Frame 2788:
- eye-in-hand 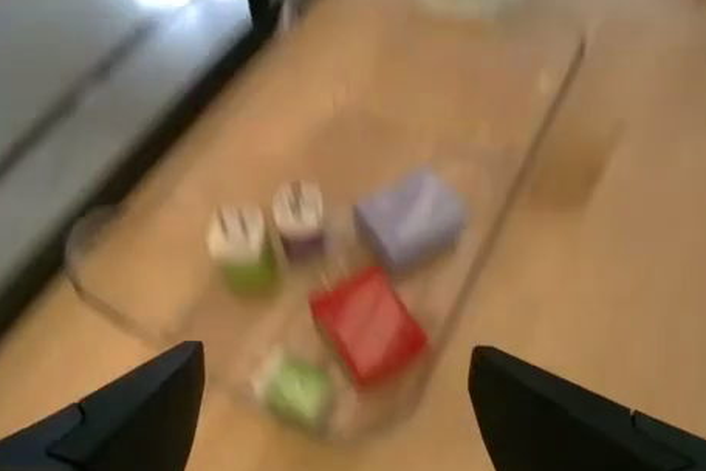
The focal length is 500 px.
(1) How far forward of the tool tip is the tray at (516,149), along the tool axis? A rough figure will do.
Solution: 27 cm
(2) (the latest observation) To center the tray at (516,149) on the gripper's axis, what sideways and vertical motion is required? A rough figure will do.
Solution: 15 cm right / 2 cm up
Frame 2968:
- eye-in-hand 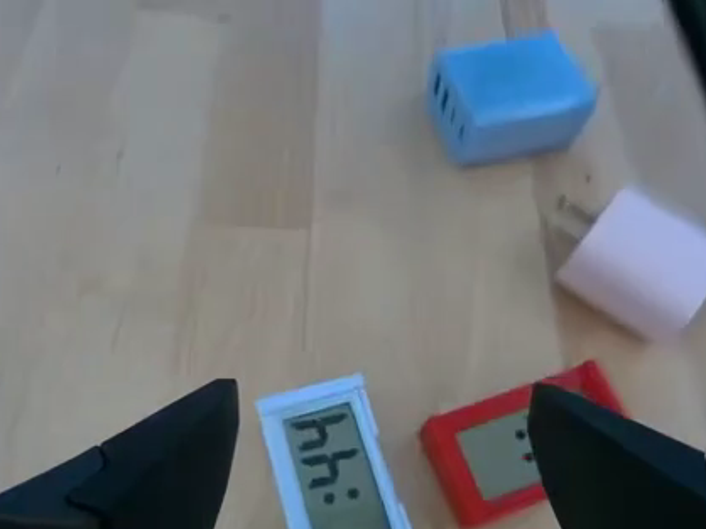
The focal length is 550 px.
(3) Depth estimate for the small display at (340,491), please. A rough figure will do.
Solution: 18 cm
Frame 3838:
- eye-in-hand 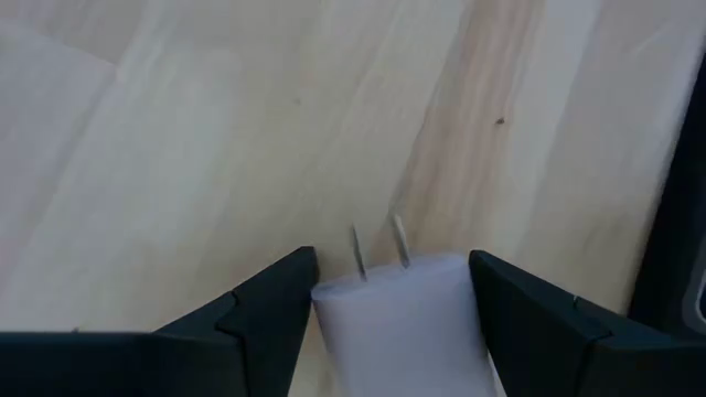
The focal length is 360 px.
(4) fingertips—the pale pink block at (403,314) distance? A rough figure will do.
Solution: 3 cm
